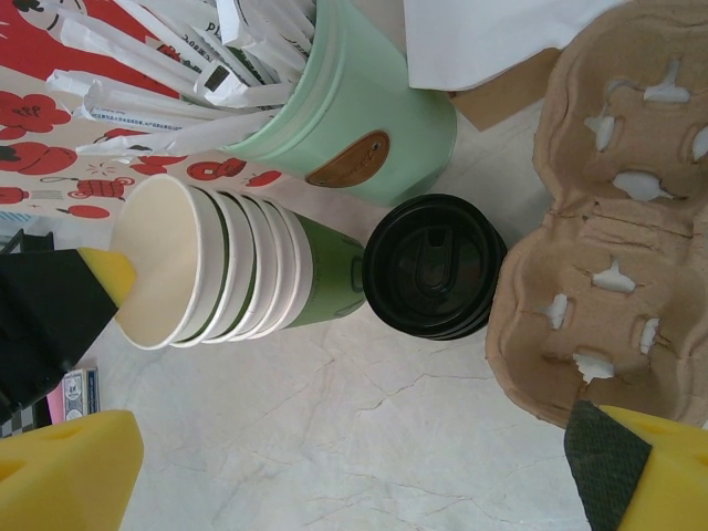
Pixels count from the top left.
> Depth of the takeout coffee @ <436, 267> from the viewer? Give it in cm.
28.9 centimeters
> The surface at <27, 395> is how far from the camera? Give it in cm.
18.1 centimeters
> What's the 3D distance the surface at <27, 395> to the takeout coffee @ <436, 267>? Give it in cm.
22.8 centimeters
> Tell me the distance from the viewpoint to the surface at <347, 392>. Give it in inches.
13.9 inches
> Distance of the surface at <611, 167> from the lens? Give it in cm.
25.3 centimeters
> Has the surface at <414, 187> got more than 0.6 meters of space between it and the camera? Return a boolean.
false
